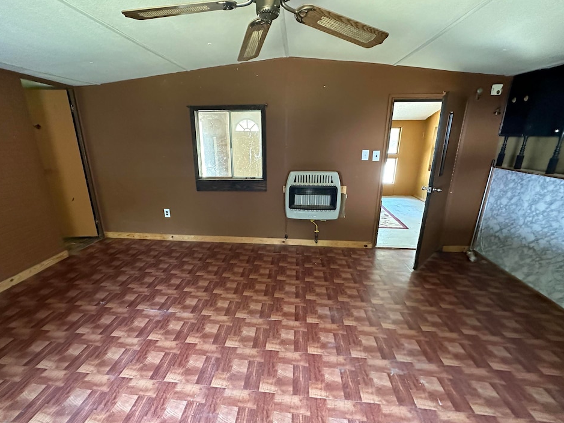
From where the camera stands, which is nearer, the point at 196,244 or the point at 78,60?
the point at 78,60

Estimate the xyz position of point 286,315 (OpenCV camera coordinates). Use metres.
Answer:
(0.03, 0.85, 2.06)

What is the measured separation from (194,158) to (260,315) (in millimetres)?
2121

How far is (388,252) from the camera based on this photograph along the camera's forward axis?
3.25m

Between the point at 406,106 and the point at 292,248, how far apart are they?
159 inches

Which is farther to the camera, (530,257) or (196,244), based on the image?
(196,244)

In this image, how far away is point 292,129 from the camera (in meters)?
3.00

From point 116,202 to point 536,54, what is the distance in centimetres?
476

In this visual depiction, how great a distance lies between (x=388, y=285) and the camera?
2.54 m

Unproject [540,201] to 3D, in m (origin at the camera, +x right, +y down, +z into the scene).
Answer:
(2.45, -0.10, 2.46)

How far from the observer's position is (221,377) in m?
1.52

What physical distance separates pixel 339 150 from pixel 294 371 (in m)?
2.37

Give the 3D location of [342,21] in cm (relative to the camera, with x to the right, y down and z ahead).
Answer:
(30, -93, 121)

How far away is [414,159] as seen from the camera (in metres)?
6.39

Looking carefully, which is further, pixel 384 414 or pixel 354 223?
pixel 354 223

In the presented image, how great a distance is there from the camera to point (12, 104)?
2.29 meters

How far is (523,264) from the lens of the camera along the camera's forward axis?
8.57 feet

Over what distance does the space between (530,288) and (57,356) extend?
158 inches

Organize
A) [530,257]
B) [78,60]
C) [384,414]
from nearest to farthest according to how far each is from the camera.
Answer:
1. [384,414]
2. [78,60]
3. [530,257]

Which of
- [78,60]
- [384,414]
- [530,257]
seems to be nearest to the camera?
[384,414]

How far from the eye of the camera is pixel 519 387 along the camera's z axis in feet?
5.07

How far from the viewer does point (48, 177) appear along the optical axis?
10.2 ft

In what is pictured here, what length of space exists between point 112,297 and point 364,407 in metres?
2.20
